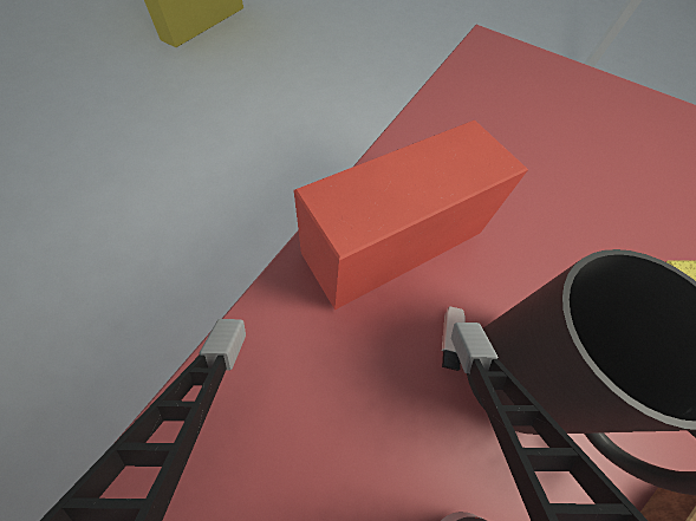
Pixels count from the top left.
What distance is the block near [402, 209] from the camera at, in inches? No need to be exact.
8 inches
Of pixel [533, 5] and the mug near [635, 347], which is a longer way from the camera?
pixel [533, 5]
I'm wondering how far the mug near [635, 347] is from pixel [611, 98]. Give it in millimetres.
383 millimetres
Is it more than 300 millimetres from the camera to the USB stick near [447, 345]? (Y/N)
N
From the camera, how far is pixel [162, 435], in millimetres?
205 millimetres
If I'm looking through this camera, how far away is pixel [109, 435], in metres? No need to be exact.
0.77 metres
